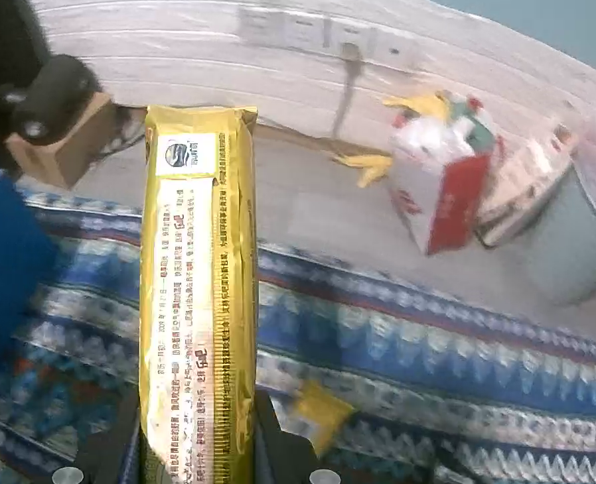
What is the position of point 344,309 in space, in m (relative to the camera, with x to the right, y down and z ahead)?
(0.037, 0.051, 0.318)

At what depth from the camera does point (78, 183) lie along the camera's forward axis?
855 millimetres

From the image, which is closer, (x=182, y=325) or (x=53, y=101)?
(x=182, y=325)

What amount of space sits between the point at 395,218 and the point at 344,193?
0.121 m

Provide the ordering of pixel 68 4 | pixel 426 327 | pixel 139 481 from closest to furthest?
pixel 139 481 → pixel 426 327 → pixel 68 4

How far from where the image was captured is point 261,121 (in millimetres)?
936

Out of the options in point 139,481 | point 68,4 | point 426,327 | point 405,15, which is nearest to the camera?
point 139,481

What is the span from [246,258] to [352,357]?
0.218 m

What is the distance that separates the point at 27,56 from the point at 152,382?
101.1 cm

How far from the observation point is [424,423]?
288 mm

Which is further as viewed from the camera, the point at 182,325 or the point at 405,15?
the point at 405,15

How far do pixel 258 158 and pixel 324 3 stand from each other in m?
0.390

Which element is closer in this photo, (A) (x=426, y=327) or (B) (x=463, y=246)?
(A) (x=426, y=327)

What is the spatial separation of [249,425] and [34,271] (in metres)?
0.301

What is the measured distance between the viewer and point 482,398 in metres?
0.297

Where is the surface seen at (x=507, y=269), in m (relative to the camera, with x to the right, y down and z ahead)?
(0.469, 0.043, 0.822)

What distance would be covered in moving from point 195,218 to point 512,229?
2.747 ft

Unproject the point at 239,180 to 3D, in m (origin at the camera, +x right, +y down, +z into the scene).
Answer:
(-0.017, -0.019, 0.124)

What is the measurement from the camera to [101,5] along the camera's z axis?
0.714 metres

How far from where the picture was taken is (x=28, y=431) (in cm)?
22.8

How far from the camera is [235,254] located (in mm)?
112

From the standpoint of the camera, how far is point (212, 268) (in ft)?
0.356

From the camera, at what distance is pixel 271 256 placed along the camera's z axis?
32.8cm
